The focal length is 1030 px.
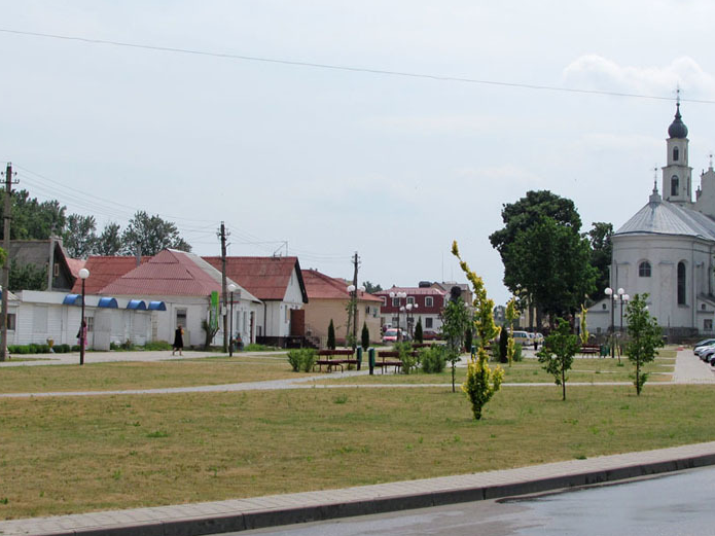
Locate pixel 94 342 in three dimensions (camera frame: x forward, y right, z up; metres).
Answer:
(55.11, -14.17, -3.99)

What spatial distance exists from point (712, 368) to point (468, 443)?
111 feet

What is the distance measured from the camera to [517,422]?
18.6m

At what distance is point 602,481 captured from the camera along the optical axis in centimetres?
1263

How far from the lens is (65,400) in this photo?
2176cm

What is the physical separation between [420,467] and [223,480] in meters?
2.59

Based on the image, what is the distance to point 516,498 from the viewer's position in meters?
11.3

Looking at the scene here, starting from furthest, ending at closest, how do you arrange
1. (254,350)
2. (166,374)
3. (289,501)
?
1. (254,350)
2. (166,374)
3. (289,501)

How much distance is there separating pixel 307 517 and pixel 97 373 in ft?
79.0

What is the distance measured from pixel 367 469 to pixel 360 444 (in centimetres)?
234

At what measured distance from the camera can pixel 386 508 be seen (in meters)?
10.5

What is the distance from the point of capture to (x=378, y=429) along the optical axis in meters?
17.0

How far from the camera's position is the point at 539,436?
16.3 m

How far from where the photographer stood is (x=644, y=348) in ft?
84.8

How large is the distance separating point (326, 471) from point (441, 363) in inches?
977

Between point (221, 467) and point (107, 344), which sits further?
point (107, 344)

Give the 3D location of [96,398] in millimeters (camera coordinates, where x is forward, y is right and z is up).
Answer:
(22526, -5743, -2872)

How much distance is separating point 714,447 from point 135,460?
8361 millimetres

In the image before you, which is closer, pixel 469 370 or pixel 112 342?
pixel 469 370

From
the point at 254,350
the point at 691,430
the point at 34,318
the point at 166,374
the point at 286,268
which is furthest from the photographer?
the point at 286,268

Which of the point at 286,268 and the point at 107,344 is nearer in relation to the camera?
the point at 107,344

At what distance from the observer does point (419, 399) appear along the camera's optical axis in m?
23.7

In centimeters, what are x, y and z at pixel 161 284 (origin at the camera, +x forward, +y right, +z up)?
(6537, -1254, -105)
